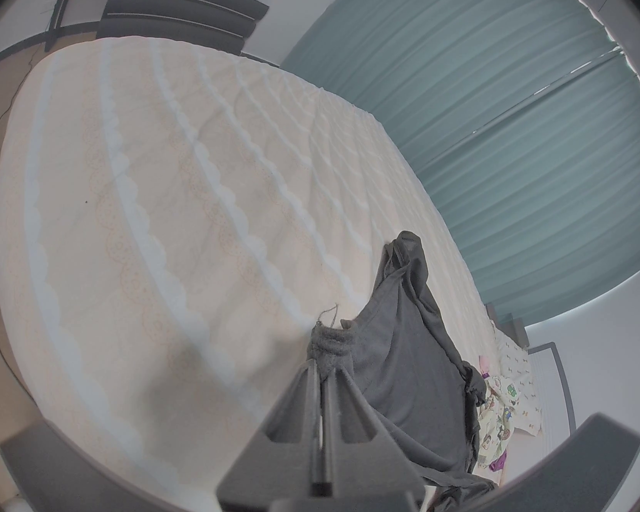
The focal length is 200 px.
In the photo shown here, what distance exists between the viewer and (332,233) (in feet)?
0.82

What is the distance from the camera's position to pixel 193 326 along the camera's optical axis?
11.2 cm

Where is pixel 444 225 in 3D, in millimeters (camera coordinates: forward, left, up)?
(1038, -719, 182)

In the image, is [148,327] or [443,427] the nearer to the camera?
[148,327]

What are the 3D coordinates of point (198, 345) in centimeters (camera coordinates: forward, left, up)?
(10.8, 7.7, -5.7)

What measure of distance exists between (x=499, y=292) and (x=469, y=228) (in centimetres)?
63.7

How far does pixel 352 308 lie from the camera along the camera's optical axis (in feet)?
0.71

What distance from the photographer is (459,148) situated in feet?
3.71

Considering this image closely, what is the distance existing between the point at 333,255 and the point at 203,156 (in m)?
0.17

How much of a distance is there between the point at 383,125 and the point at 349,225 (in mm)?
1532

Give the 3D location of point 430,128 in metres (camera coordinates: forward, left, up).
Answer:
(1.192, -0.797, 0.932)

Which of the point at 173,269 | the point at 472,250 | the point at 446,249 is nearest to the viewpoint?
the point at 173,269

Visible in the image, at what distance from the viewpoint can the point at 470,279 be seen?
3.299 feet

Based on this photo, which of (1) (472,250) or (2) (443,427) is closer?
(2) (443,427)

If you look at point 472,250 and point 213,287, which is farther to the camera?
point 472,250

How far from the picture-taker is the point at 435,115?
1.13 metres

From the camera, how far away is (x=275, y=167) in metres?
0.23

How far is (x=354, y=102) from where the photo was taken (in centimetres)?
140.4

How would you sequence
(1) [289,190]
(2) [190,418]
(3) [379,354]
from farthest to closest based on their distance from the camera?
1. (1) [289,190]
2. (3) [379,354]
3. (2) [190,418]

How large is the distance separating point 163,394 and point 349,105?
96.4 cm

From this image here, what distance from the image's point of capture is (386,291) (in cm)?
26.0

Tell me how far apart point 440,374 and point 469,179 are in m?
1.45

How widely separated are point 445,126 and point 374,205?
1.36 meters
